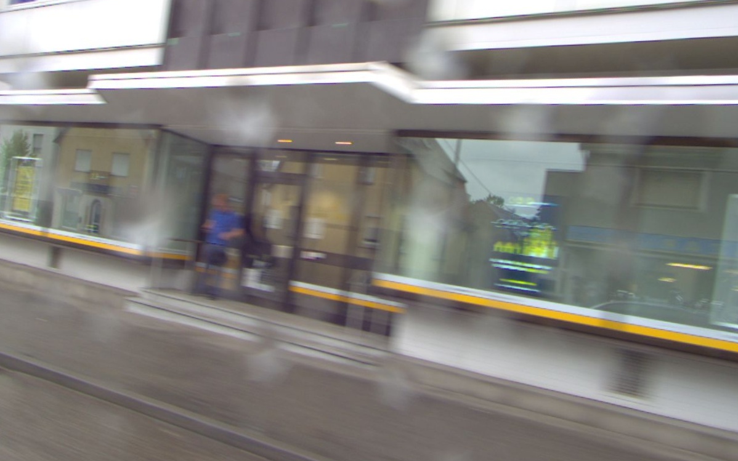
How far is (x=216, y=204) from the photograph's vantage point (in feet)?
31.9

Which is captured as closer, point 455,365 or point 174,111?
point 455,365

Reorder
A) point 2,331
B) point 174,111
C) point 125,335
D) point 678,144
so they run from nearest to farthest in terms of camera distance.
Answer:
1. point 678,144
2. point 2,331
3. point 125,335
4. point 174,111

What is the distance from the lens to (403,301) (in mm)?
7562

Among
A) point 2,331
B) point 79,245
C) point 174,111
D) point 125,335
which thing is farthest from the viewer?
point 79,245

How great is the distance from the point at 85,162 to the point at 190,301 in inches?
171

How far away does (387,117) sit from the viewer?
24.5 feet

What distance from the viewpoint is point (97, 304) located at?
9925mm

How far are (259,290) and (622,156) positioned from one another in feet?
18.6

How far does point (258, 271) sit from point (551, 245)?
22.0 ft

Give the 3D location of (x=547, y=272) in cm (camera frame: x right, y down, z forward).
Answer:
(194, 46, 703)

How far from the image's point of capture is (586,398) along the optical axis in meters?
6.96

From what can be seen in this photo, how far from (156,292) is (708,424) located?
7681mm

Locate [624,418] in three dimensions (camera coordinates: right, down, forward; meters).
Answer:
(2.49, 1.80, 6.36)

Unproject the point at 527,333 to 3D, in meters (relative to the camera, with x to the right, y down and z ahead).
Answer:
(1.79, 1.15, 7.31)

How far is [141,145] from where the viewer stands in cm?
1101

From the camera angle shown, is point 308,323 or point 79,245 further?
point 79,245

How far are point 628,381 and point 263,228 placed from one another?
7411 mm

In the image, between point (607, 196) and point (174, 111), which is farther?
point (174, 111)

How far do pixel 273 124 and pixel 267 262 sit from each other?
426cm

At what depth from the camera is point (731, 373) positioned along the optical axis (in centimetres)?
646

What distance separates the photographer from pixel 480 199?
854 cm

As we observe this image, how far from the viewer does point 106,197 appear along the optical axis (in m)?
10.5
